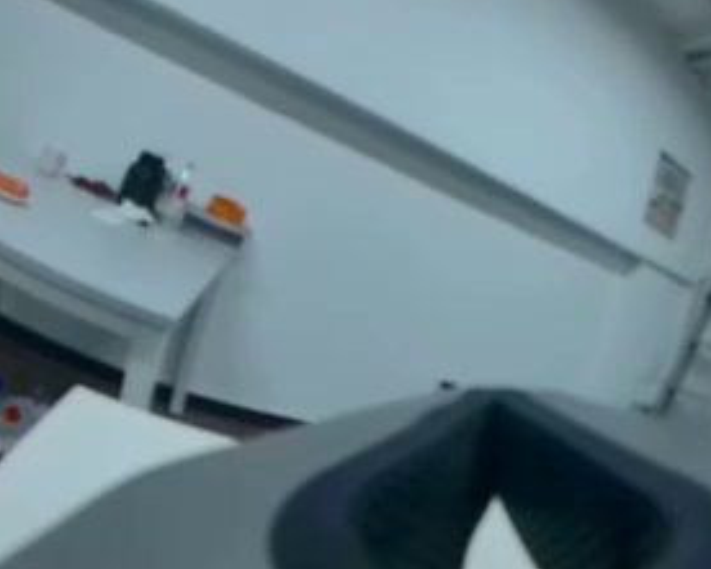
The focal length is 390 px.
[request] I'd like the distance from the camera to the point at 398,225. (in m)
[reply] roughly 1.76 metres
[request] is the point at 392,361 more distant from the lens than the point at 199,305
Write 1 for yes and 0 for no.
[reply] 1
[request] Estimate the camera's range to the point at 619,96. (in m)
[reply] roughly 1.71 metres
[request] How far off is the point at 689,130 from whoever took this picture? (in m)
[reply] roughly 1.87 metres
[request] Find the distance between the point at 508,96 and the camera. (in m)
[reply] roughly 1.61 metres
